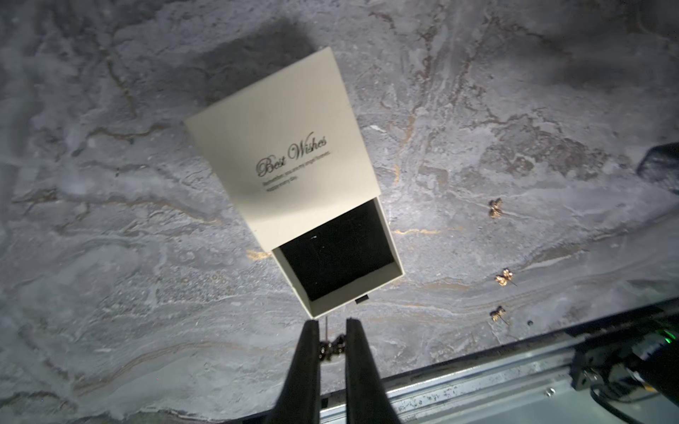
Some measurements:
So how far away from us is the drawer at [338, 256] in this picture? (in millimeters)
170
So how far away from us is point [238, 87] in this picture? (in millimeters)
144
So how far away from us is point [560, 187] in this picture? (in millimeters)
207
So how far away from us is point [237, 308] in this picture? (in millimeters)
196
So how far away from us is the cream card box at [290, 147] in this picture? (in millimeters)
125
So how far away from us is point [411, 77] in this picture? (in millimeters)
158
